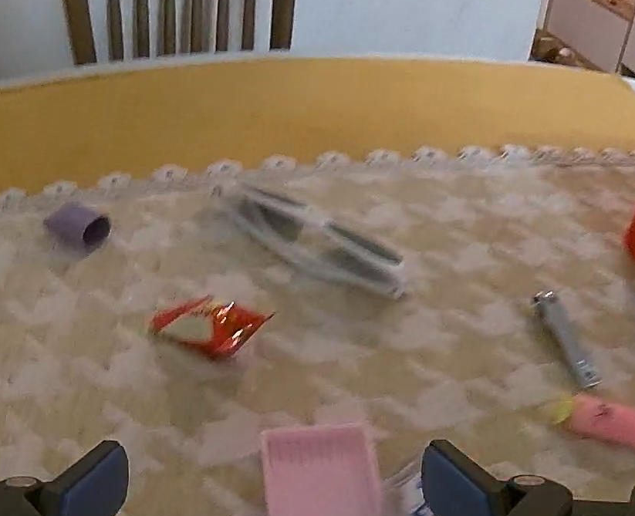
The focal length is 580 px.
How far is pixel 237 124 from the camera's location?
1.302 ft

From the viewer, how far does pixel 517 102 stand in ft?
1.551

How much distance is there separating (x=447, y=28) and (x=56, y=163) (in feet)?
3.648

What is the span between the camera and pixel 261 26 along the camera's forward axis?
101.0 cm

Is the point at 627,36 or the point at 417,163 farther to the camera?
the point at 627,36

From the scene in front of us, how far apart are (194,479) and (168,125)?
26.7 centimetres

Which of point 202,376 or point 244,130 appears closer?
point 202,376

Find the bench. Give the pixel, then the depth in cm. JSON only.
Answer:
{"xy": [35, 338], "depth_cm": 24.3}

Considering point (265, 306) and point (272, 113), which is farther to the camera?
point (272, 113)

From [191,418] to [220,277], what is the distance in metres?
0.082

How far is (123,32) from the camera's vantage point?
1.022 m

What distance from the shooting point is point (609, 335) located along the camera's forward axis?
0.278 metres

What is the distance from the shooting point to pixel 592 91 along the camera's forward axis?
1.718 ft

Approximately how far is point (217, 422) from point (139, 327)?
6.4 centimetres

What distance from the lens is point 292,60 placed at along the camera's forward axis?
19.06 inches

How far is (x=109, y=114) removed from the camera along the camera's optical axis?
0.401 metres

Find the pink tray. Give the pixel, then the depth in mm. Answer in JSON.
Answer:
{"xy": [321, 481], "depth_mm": 206}

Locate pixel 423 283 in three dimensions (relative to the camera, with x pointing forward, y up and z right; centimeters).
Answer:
(29.4, -1.3, 5.5)

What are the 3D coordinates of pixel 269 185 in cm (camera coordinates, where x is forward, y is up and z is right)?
(34.4, 4.4, -2.8)
